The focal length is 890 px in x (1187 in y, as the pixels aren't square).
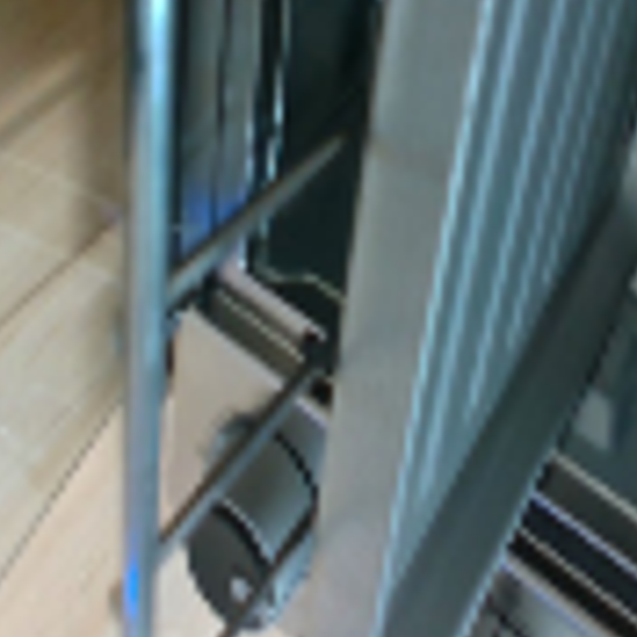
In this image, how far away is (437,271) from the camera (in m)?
0.090

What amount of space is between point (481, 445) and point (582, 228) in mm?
60

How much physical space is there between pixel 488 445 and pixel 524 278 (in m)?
0.034

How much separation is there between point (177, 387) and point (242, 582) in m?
0.050

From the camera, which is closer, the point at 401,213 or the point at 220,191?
the point at 401,213

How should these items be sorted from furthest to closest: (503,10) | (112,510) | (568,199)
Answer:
(112,510) > (568,199) > (503,10)

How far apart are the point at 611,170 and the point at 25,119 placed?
15.4 cm

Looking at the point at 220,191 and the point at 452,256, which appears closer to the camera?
the point at 452,256

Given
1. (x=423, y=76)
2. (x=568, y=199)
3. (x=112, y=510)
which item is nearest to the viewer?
(x=423, y=76)

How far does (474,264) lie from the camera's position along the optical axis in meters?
0.143

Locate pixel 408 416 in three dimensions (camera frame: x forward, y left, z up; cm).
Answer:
(9.8, -1.0, -0.8)

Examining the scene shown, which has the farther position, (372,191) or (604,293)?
(604,293)

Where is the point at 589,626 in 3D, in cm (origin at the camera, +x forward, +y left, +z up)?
(21.3, -6.4, -5.4)

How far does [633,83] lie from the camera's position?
0.232 m

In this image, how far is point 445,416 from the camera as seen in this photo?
0.158 meters

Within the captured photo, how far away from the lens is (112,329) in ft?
0.851

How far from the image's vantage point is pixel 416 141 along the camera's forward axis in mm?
86

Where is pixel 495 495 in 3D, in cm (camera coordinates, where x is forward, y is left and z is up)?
(19.8, -3.9, -2.9)

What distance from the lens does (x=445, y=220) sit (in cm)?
8.7

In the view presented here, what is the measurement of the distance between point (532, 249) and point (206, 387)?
0.112 m

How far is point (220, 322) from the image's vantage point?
0.824 feet

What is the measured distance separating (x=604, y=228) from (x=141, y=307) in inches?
8.47

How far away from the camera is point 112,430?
11.03 inches
